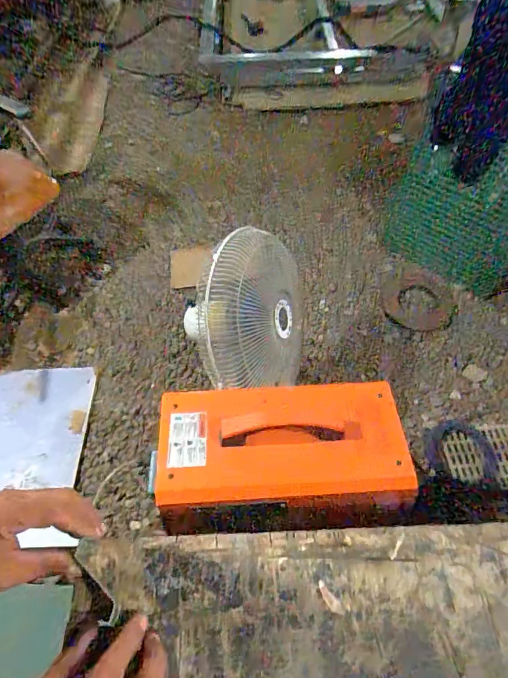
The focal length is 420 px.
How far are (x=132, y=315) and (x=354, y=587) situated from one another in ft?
4.210

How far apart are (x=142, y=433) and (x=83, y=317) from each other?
1.622 feet

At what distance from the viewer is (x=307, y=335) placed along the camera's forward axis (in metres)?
1.457

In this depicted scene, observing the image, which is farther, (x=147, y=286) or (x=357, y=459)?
(x=147, y=286)

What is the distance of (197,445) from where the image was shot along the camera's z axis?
2.186 ft

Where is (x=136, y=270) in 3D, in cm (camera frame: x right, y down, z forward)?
(-44.7, -26.0, 159.4)

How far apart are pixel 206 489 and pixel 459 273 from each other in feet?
3.977

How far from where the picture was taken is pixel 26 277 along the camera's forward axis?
1.530 m

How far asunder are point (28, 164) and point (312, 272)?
39.31 inches

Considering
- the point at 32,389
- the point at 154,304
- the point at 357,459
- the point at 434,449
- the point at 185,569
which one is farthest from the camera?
the point at 154,304

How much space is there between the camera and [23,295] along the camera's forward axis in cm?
151.4

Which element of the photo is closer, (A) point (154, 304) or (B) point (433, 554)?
(B) point (433, 554)

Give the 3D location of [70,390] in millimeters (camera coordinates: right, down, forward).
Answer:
(-592, 166, 1350)

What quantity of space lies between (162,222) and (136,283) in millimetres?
303

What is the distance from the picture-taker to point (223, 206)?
1649 millimetres

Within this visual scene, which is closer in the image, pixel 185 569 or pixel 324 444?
pixel 185 569

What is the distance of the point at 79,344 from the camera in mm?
1457

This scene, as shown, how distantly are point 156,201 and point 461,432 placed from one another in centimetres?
137.4

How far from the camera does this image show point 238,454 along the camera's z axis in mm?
653

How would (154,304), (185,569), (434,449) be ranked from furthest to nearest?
(154,304), (434,449), (185,569)

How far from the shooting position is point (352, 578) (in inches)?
14.57

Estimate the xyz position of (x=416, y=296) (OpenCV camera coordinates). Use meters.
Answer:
(0.569, -0.149, 1.471)

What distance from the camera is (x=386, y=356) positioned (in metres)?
1.440
